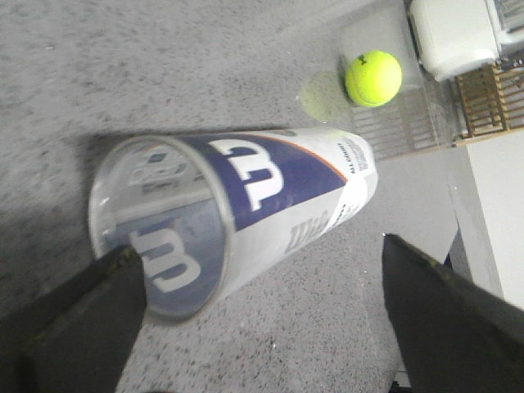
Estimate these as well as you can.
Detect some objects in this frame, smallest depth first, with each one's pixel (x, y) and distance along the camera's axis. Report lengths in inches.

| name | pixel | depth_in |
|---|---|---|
| clear plastic tennis ball can | [257, 197] | 6.1 |
| yellow tennis ball | [373, 79] | 17.4 |
| white plastic container | [453, 38] | 35.2 |

